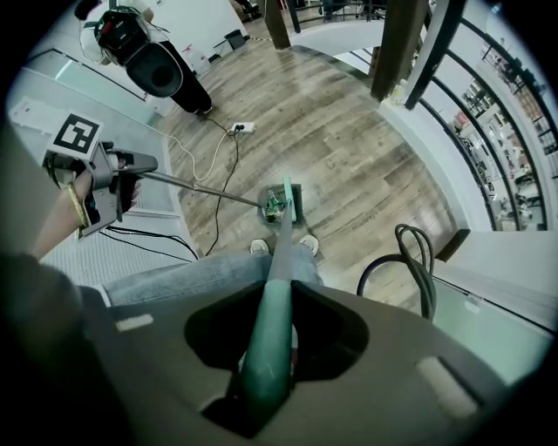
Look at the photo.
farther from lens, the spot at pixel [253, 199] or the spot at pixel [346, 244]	spot at pixel [253, 199]
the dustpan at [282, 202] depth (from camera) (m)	0.787
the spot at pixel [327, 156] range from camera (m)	0.746
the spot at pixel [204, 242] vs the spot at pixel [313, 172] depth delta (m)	0.213
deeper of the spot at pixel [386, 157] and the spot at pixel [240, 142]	spot at pixel [240, 142]
